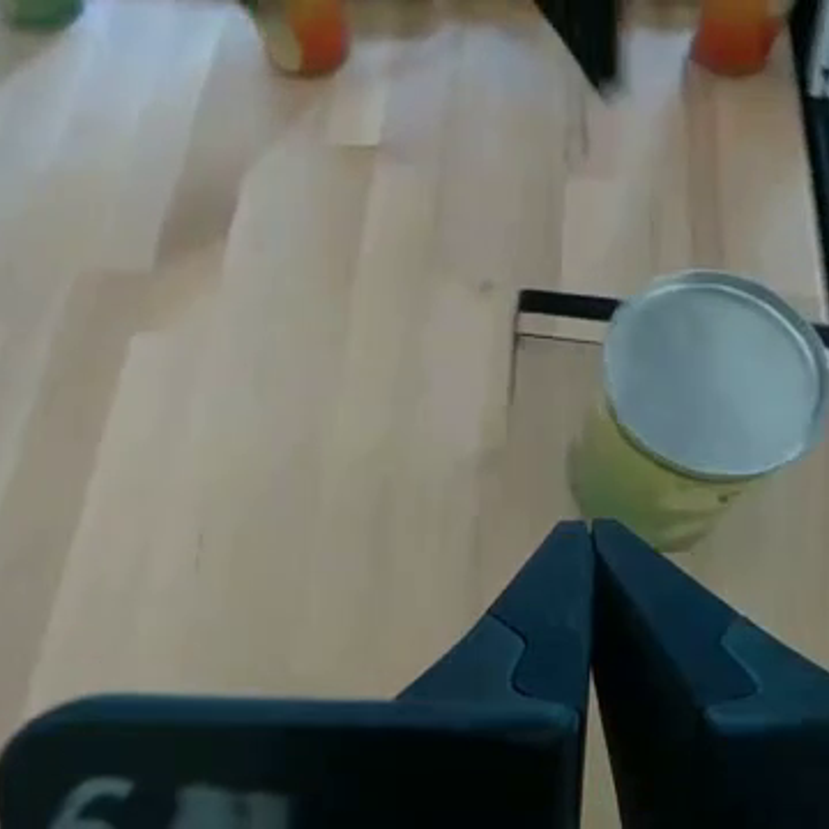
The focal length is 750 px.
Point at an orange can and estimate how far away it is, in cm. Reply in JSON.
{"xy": [740, 44], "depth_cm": 57.6}
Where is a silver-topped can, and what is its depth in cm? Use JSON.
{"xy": [708, 413], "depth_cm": 22.3}
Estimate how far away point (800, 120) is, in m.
0.595
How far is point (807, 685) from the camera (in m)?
0.061
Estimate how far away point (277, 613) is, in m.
0.424
